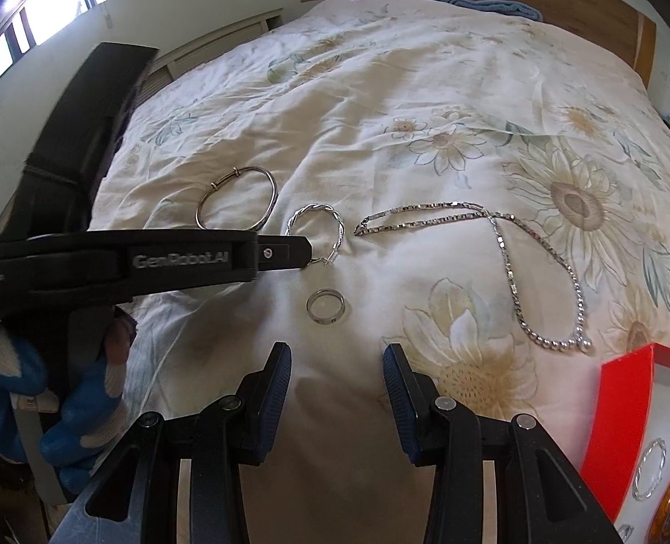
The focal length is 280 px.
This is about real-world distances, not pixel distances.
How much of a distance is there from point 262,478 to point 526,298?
0.158 meters

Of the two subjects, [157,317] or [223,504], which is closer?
[223,504]

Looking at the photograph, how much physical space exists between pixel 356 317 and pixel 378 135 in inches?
6.30

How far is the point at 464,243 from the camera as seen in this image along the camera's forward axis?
14.3cm

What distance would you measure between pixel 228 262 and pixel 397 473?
112mm

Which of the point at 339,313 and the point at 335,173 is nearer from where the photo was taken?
the point at 339,313

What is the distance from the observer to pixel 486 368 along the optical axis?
0.355 ft

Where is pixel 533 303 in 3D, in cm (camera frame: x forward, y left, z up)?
(11.8, -10.4, -1.6)

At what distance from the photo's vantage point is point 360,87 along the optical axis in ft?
0.816

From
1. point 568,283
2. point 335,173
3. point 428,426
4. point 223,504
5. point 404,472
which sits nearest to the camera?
point 223,504

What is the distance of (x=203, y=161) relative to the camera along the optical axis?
214mm

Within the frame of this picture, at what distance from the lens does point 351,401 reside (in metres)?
0.118

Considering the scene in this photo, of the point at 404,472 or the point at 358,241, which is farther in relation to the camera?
the point at 358,241

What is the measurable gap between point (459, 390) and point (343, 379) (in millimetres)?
55

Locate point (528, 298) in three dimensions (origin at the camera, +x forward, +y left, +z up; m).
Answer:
(0.120, -0.101, -0.013)

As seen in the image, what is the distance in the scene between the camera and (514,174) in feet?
0.517

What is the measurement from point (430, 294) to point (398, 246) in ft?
0.121

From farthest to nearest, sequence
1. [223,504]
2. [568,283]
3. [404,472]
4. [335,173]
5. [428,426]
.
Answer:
1. [335,173]
2. [568,283]
3. [404,472]
4. [428,426]
5. [223,504]

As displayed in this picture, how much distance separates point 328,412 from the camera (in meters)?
0.117

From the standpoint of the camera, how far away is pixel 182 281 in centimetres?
7.6

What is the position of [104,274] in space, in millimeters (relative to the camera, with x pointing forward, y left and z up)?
(56, 62, 0)

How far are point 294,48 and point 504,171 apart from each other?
1.946 feet

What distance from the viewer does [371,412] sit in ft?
0.374
